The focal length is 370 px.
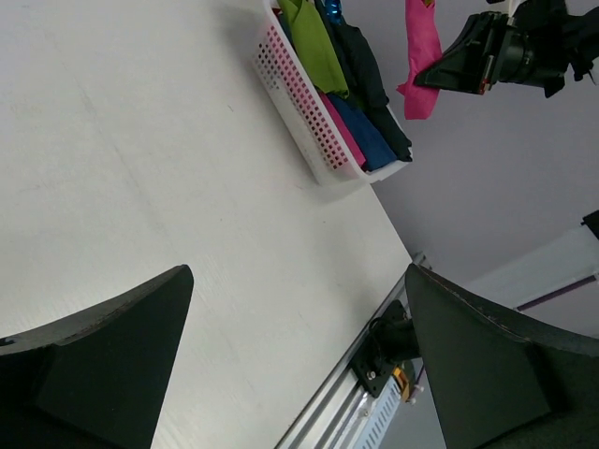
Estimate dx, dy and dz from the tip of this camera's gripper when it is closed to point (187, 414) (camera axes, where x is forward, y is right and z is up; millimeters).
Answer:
(210, -111, -165)

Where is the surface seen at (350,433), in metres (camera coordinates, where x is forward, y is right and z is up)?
(0.503, 0.067, -0.280)

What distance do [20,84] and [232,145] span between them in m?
0.26

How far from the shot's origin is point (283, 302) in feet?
1.65

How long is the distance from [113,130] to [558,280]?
557 millimetres

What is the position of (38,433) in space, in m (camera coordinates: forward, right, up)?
(0.068, -0.049, -0.038)

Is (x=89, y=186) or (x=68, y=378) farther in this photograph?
(x=89, y=186)

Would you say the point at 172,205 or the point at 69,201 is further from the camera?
the point at 172,205

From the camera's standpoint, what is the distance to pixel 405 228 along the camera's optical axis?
869mm

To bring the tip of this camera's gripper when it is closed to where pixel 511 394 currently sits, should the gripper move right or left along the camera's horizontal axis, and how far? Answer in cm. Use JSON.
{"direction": "right", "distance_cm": 4.5}

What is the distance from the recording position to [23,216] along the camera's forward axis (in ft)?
1.05

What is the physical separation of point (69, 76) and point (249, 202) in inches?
10.13

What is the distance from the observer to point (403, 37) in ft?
2.44

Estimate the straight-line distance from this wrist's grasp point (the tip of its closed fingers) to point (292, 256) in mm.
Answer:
403

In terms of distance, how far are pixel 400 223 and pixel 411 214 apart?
3.6cm

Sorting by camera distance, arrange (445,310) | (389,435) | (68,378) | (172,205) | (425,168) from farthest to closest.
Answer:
(425,168), (389,435), (172,205), (445,310), (68,378)

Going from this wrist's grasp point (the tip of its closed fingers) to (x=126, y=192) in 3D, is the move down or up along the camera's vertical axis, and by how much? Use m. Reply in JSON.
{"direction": "up", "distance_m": 0.059}

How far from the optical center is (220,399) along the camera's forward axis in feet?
1.27

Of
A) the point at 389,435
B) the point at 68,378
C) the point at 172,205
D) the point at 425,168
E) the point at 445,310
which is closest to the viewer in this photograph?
the point at 68,378

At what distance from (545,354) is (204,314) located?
0.39m

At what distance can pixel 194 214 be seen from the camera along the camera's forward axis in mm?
452

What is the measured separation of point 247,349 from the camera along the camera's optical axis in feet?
1.43

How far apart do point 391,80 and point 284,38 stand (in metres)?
0.30

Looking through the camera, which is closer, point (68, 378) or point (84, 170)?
point (68, 378)

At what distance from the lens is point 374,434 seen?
0.54 m

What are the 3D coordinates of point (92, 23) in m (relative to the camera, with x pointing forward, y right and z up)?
(0.452, -0.262, 0.257)

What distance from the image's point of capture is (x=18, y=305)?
29.6 centimetres
